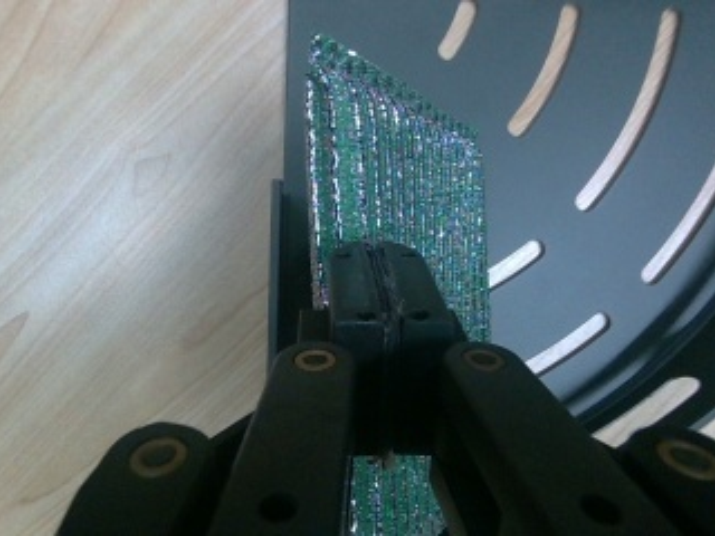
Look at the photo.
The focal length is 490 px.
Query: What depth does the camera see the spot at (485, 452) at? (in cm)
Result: 6.1
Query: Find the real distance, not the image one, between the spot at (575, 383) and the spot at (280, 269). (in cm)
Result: 12.7
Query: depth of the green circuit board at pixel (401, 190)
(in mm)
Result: 145
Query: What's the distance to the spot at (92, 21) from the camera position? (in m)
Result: 0.179
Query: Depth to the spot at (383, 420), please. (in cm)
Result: 8.4
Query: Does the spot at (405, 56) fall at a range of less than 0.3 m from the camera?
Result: Yes
